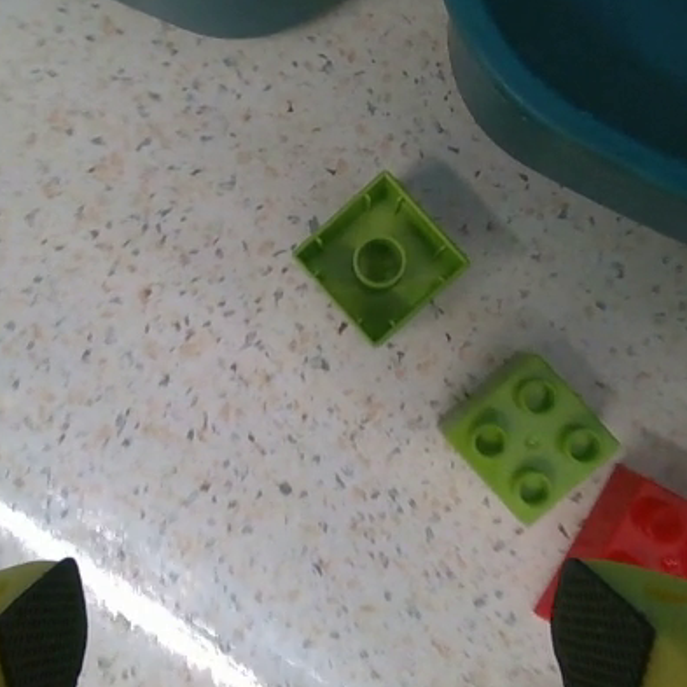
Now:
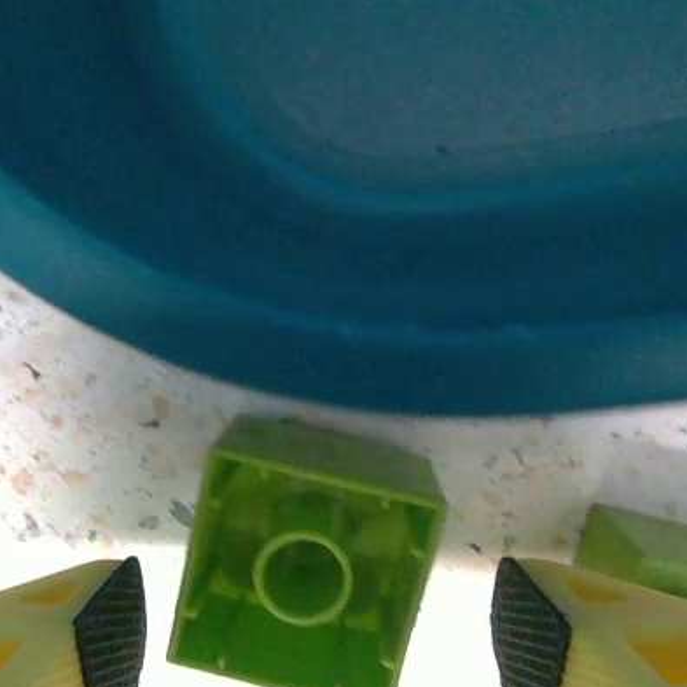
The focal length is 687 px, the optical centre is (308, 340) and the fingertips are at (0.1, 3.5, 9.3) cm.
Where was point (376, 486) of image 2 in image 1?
[446, 237]
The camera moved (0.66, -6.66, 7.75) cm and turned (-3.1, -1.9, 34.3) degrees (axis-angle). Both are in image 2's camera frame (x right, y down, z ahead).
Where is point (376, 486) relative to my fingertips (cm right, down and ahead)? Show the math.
Same point in image 1: (446, 237)
Lens distortion: small
With the camera's turn undone = (446, 237) rotated by (3.1, 1.9, -34.3) degrees = (376, 132)
Parallax in y = 132 - 486 = -354 px
Pixels from centre = 132 - 340 = -208 px
Depth = (focal length · move down - pixels from centre · move ahead) / parallax = (687 · (-6.66) - (-208) · 7.75) / (-354) = (-4575.42 - (-1612)) / (-354) = -2963.42 / (-354) = 8.4 cm
Right of the camera = (x - centre x) · depth / focal length = (376 - 308) · 8.4 / 687 = 0.8 cm
Down from the camera = (y - centre y) · depth / focal length = (486 - 340) · 8.4 / 687 = 1.8 cm
From the fingertips = (right, down, depth) - fingertips = (0.8, 1.8, 8.4) - (0.1, 3.5, 9.3) = (0.7, -1.7, -0.9) cm
Between the fingers? no
